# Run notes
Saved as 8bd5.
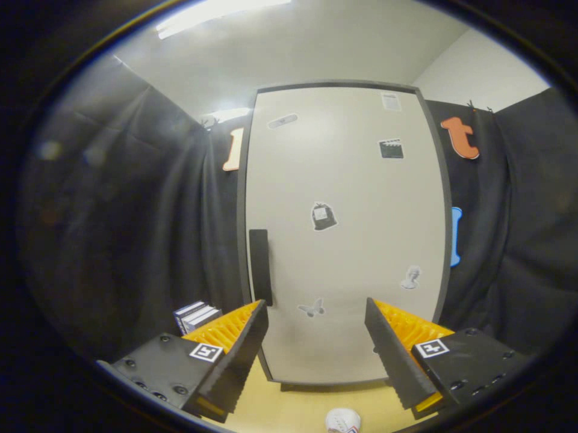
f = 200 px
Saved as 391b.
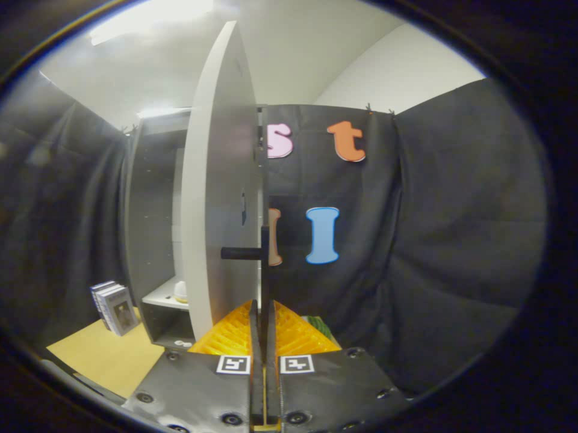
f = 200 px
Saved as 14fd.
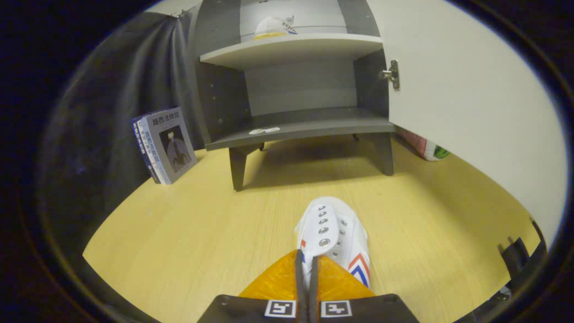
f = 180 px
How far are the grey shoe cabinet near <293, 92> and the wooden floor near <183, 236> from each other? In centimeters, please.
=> The wooden floor near <183, 236> lies at a distance from the grey shoe cabinet near <293, 92> of about 51.6 cm.
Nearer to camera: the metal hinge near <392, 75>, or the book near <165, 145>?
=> Measured from the camera, the closer of the metal hinge near <392, 75> and the book near <165, 145> is the metal hinge.
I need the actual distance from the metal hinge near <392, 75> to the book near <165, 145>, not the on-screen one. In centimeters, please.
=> The estimated distance from the book near <165, 145> to the metal hinge near <392, 75> is 61.4 cm.
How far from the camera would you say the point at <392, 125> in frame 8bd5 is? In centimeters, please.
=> The range from the camera to the point at <392, 125> in frame 8bd5 is 29.9 cm.
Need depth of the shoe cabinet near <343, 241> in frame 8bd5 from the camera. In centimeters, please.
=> The shoe cabinet near <343, 241> in frame 8bd5 lies at roughly 30.8 cm from the camera.
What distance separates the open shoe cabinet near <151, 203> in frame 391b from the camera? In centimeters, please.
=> From where the picture was taken, the open shoe cabinet near <151, 203> in frame 391b is about 52.6 cm away.
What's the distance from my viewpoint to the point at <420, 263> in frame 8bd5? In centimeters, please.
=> Measured from the camera, the point at <420, 263> in frame 8bd5 is 27.6 cm away.
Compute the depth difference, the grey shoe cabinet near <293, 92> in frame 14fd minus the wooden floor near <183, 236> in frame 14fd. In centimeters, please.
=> The depth gap between the wooden floor near <183, 236> in frame 14fd and the farther grey shoe cabinet near <293, 92> in frame 14fd is 24.5 cm.
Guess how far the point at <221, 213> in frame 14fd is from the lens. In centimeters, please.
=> The range from the camera to the point at <221, 213> in frame 14fd is 32.6 cm.
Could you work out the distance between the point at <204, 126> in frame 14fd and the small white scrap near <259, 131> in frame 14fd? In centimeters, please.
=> The real-world distance between the point at <204, 126> in frame 14fd and the small white scrap near <259, 131> in frame 14fd is approximately 11.0 cm.
